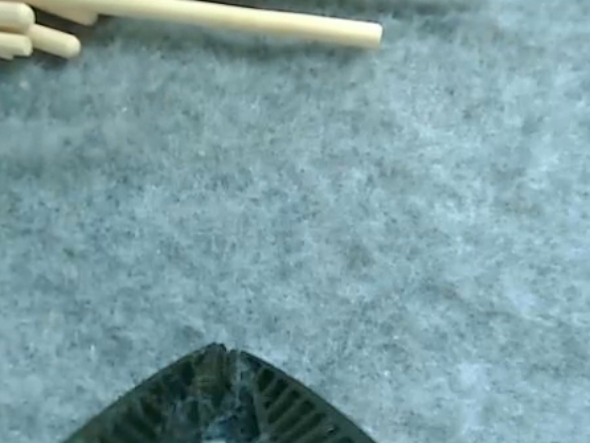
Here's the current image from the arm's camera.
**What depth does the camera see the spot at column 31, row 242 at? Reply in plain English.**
Depth: 14.0 cm.

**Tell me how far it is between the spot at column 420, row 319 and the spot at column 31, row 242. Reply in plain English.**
~9.3 cm

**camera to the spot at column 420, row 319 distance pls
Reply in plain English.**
13.8 cm.

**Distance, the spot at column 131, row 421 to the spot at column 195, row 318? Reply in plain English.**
Estimated: 4.1 cm.

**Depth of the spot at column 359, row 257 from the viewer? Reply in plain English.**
Approximately 14.1 cm.

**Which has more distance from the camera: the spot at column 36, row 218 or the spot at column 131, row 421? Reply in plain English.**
the spot at column 36, row 218

